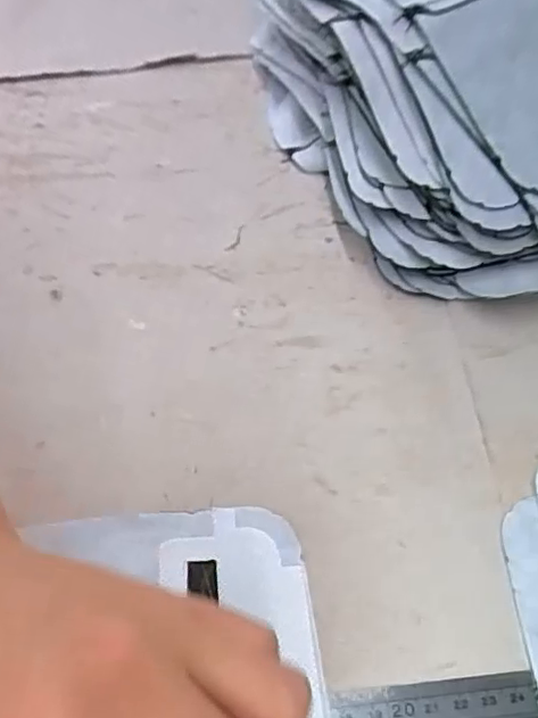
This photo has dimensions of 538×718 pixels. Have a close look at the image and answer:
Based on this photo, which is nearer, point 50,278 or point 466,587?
point 466,587

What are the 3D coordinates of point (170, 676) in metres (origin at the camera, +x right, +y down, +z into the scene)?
(-0.025, 0.079, 0.159)

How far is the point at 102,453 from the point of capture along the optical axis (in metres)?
0.266

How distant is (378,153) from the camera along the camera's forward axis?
312 millimetres

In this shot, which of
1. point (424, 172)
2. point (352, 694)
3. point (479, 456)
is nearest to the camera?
point (352, 694)

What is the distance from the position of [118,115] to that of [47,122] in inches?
1.45

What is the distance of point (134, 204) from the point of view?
344 millimetres

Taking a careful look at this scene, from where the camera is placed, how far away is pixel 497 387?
0.940 feet

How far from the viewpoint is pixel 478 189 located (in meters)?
0.288

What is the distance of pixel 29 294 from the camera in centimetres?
31.2

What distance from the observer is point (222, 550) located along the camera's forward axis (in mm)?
243

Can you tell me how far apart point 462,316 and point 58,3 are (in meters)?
0.443

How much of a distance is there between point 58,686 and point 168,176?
26.4 cm

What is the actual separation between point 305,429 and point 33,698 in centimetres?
15.5

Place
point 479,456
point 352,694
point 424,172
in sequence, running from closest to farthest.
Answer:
point 352,694 < point 479,456 < point 424,172

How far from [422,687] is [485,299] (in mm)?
173

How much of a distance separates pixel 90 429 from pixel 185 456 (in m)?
0.041

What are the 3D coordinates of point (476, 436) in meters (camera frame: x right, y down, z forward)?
(0.086, 0.032, 0.272)

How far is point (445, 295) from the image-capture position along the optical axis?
0.311m

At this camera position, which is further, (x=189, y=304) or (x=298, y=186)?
(x=298, y=186)

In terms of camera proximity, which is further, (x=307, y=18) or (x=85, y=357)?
(x=307, y=18)

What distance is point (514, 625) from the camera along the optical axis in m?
0.227

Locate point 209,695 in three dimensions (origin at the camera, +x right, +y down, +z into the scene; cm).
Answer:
(-1.5, 8.6, 16.1)
